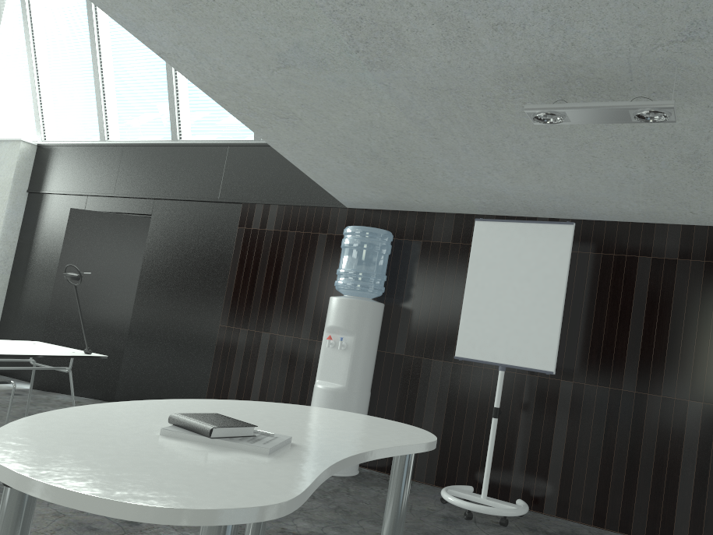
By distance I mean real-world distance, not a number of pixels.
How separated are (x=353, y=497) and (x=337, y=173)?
218 centimetres

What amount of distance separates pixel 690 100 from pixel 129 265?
5214mm

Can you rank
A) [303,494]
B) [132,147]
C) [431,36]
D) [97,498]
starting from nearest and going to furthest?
[97,498]
[303,494]
[431,36]
[132,147]

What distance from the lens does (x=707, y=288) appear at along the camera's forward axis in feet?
14.3

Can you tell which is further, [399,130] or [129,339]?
[129,339]

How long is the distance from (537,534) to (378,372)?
5.44 ft

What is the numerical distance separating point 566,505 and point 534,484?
9.1 inches

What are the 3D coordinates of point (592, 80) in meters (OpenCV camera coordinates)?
(1.04, -0.82, 3.05)

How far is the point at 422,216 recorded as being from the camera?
5.32 meters

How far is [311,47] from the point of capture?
3.27m

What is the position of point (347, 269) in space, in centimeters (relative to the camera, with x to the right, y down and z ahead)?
(-7, 2, 502)

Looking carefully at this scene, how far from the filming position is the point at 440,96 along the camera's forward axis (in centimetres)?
347

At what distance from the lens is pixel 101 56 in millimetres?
6943

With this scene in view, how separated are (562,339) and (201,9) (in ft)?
10.2

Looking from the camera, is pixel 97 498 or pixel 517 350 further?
pixel 517 350

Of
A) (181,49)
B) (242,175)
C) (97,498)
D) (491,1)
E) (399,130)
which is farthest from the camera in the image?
(242,175)

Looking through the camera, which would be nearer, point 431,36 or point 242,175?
point 431,36

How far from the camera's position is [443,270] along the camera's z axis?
5170 mm

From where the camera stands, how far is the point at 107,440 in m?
1.65

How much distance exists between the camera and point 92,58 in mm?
6947

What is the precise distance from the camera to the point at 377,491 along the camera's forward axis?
182 inches

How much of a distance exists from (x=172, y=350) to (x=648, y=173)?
4272mm

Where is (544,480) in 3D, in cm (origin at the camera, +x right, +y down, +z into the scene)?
(125, 143, 466)
